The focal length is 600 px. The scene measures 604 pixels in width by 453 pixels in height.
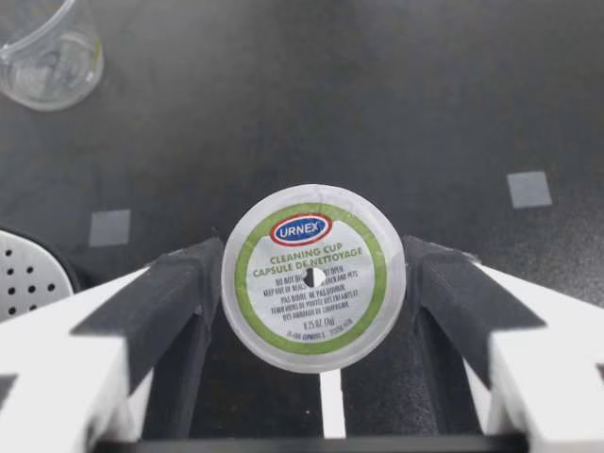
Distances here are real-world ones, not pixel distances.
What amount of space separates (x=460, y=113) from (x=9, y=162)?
0.794 ft

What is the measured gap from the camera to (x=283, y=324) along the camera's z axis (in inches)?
5.03

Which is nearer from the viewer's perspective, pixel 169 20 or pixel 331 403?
pixel 331 403

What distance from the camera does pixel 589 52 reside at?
0.322 m

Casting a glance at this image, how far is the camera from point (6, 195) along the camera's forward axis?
318 millimetres

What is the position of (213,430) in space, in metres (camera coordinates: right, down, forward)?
(-0.048, 0.093, 0.269)

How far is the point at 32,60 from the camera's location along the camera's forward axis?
0.283 metres

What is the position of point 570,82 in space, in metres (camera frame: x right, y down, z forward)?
(0.131, -0.074, 0.316)

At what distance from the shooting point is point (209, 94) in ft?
1.082

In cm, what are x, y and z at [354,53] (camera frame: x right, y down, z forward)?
(1.8, -9.4, 33.2)

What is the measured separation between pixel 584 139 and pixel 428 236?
95mm

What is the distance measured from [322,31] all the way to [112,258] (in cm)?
16.8

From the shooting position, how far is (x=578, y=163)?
301mm

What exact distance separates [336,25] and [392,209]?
11.6 centimetres

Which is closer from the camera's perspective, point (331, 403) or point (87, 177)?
point (331, 403)

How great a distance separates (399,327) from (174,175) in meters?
0.140

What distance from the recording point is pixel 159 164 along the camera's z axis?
12.50 inches

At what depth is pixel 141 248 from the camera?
30.2cm

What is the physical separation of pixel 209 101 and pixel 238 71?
24 mm

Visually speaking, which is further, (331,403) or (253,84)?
(253,84)

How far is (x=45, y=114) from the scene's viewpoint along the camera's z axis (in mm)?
333
